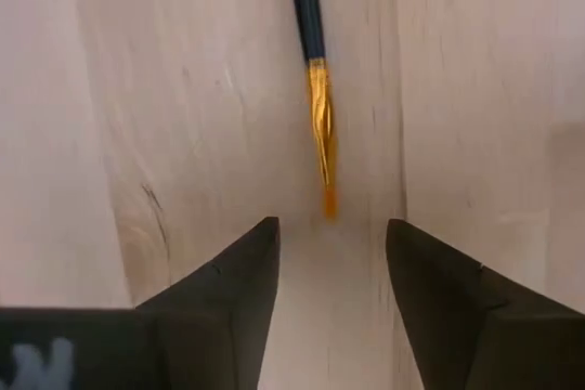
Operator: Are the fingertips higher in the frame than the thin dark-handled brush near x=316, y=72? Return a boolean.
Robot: False.
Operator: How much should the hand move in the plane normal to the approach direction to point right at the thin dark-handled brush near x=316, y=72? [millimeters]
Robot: You'd move 8mm left and 54mm up.
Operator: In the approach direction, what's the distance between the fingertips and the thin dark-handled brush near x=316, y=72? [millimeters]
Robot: Estimated 13mm.
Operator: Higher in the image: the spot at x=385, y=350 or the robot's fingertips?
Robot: In the image, the robot's fingertips appear higher than the spot at x=385, y=350.
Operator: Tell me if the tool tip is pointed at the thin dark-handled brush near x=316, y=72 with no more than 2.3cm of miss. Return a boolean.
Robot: false
